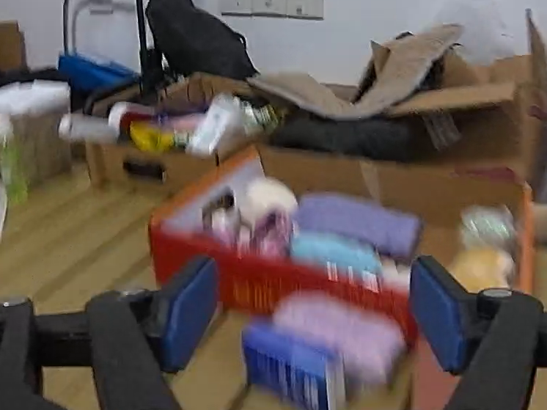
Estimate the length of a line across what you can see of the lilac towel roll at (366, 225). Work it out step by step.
True size ≈ 13.1 cm
Endpoints: (298, 205), (417, 240)
Apparent size = √((417 - 298)² + (240 - 205)²) = 124 px
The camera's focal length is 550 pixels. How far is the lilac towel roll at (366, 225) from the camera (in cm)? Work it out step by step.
Distance from the camera = focal length × true size / apparent size = 550 × 13.1 / 124 = 58.1 cm
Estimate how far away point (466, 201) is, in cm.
58.8
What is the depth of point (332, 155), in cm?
68.5
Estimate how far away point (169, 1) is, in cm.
104.5
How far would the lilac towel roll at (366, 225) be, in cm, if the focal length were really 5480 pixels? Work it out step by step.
Distance from the camera = focal length × true size / apparent size = 5480 × 13.1 / 124 = 578.9 cm
